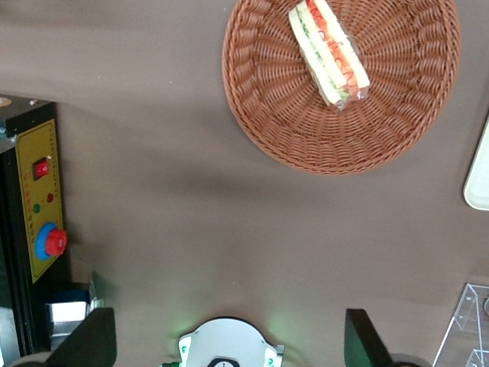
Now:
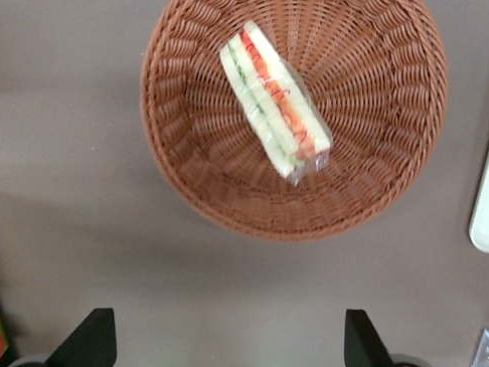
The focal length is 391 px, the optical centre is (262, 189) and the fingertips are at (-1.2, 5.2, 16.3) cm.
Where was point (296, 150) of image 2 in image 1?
[344, 85]
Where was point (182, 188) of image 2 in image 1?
[243, 118]
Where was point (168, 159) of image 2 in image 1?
[236, 92]
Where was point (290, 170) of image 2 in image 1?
[337, 100]
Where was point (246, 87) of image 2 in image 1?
[308, 39]
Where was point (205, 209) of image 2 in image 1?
[258, 138]
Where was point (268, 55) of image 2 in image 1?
[328, 17]
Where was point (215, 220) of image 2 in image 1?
[264, 148]
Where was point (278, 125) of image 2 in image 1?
[331, 66]
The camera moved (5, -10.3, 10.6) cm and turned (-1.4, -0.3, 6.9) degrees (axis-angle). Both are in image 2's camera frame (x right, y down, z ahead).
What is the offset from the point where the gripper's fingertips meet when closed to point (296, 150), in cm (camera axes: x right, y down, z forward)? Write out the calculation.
Same point in image 1: (344, 85)
Lens distortion: small
With the camera's turn undone = (344, 85) rotated by (1.4, 0.3, -6.9) degrees = (333, 65)
Parallax in y = 65 − 150 = -85 px
Pixels from centre = 65 − 189 = -124 px
Depth = (focal length × move down − pixels from centre × move ahead) ÷ parallax = (391 × (-10.3) − (-124) × 10.6) ÷ (-85) = (-4027.3 − (-1314.4)) ÷ (-85) = -2712.9 ÷ (-85) = 31.9 cm
Right of the camera = (x − centre x) × depth ÷ focal length = (296 − 262) × 31.9 ÷ 391 = 2.8 cm
Down from the camera = (y − centre y) × depth ÷ focal length = (150 − 189) × 31.9 ÷ 391 = -3.2 cm
From the fingertips = (right, down, depth) − fingertips = (2.8, -3.2, 31.9) − (-1.2, 5.2, 16.3) = (4.0, -8.4, 15.6) cm
Between the fingers? no
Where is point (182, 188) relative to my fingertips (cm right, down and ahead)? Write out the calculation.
Same point in image 1: (243, 118)
Lens distortion: small
With the camera's turn undone = (243, 118) rotated by (1.4, 0.3, -6.9) degrees = (236, 111)
Parallax in y = 111 − 188 = -77 px
Pixels from centre = 111 − 189 = -78 px
Depth = (focal length × move down − pixels from centre × move ahead) ÷ parallax = (391 × (-10.3) − (-78) × 10.6) ÷ (-77) = (-4027.3 − (-826.8)) ÷ (-77) = -3200.5 ÷ (-77) = 41.6 cm
Right of the camera = (x − centre x) × depth ÷ focal length = (182 − 262) × 41.6 ÷ 391 = -8.5 cm
Down from the camera = (y − centre y) × depth ÷ focal length = (188 − 189) × 41.6 ÷ 391 = -0.1 cm
From the fingertips = (right, down, depth) − fingertips = (-8.5, -0.1, 41.6) − (-1.2, 5.2, 16.3) = (-7.3, -5.3, 25.3) cm
Between the fingers? no
